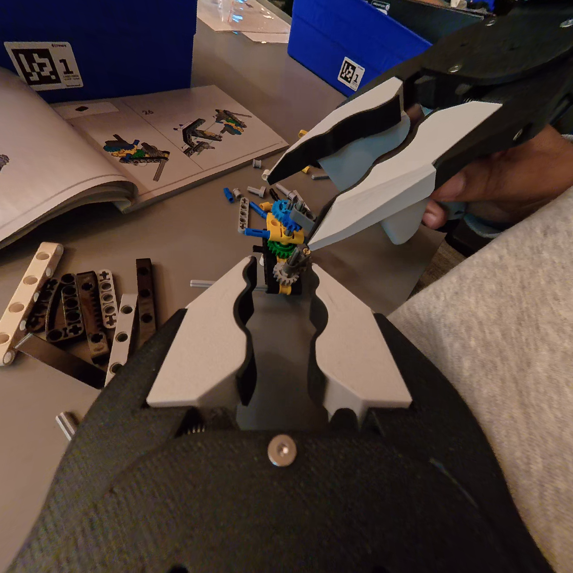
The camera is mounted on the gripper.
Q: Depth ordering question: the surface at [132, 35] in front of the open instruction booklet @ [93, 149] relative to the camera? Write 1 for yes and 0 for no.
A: 0
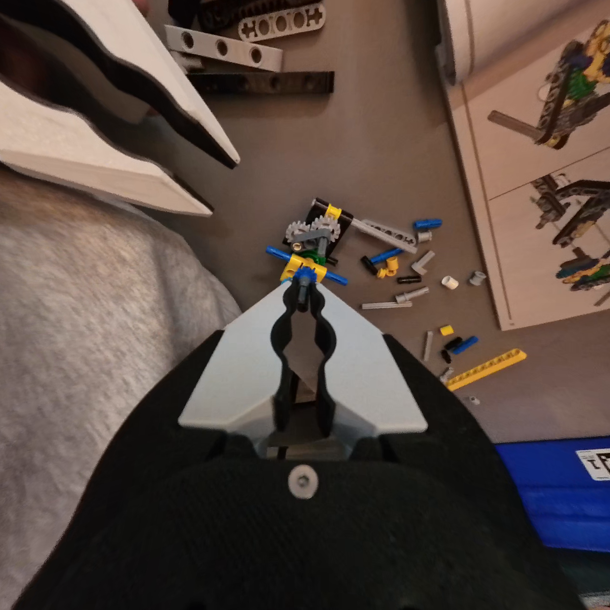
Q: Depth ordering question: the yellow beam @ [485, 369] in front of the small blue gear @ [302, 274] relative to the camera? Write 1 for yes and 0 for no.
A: 0
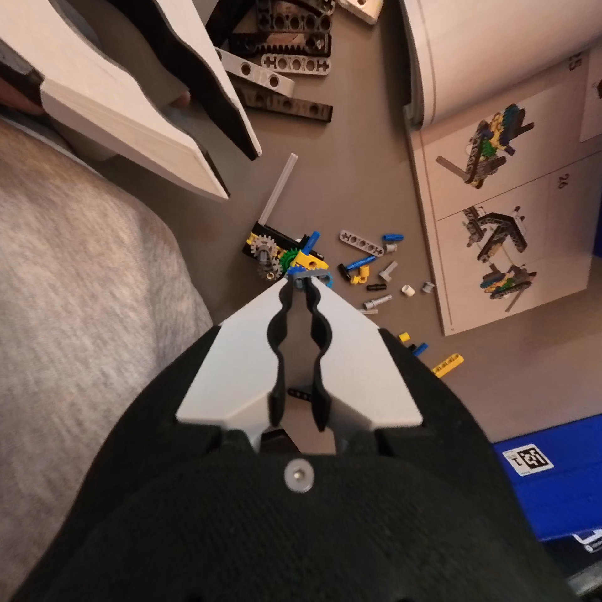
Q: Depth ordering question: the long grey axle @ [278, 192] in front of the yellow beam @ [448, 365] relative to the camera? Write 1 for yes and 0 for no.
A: 1
